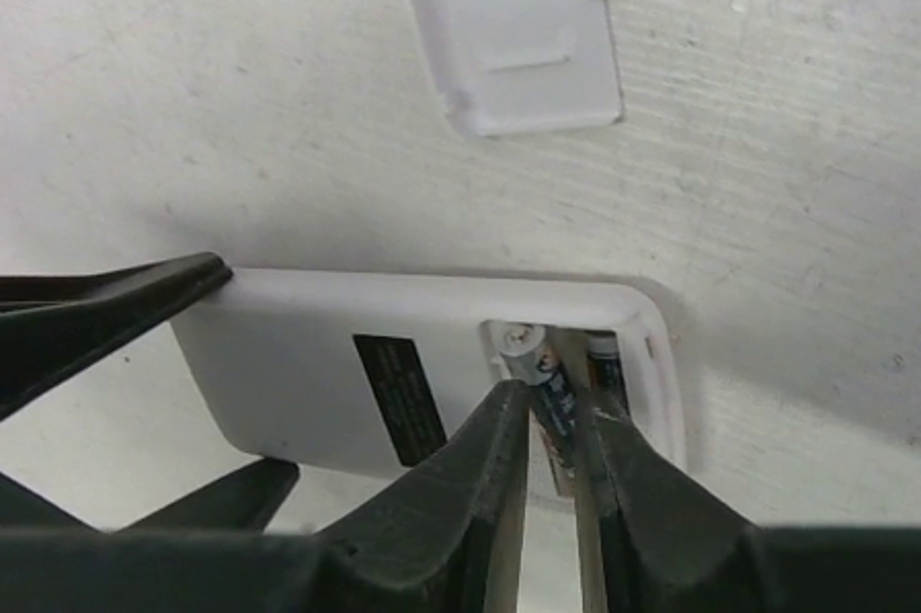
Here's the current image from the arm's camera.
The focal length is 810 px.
- Toward which side edge of the image should the small dark label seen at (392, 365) be moved to line up with the gripper?
- Right.
- Find the small cylindrical battery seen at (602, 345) in the image. Is the small dark label to the right or left of it?
- Left.
